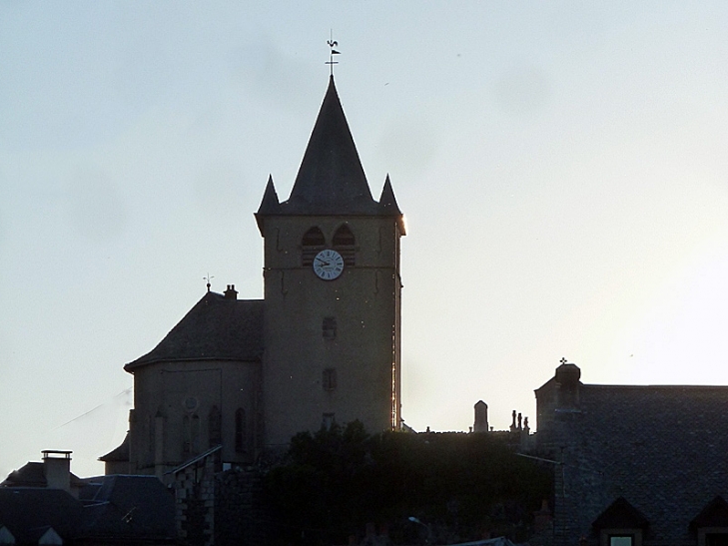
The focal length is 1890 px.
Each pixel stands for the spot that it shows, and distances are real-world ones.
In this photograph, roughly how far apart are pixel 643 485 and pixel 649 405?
4.08 metres

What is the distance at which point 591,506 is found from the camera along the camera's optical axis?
71.3 meters

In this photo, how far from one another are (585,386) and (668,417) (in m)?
3.44

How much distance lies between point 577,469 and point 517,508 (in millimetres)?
6318

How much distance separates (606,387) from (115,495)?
21.3 metres

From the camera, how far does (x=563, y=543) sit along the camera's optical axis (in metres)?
71.0

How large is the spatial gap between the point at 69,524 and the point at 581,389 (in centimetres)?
2149

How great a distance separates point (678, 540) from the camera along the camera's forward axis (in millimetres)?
70253

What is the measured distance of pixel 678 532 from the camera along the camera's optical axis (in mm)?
70441

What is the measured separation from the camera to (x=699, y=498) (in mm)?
71316

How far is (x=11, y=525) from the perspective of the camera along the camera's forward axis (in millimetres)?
75559

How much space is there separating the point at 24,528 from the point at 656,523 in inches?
985

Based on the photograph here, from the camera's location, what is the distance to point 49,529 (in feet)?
248

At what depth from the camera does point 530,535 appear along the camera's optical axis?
250ft

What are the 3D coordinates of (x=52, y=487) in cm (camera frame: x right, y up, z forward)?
(-1311, -903, 7962)

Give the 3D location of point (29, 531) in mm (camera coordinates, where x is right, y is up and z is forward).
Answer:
(-13375, -10341, 75684)

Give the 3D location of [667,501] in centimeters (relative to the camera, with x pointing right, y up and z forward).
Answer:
(1140, -858, 7107)

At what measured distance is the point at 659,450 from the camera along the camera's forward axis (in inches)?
2857
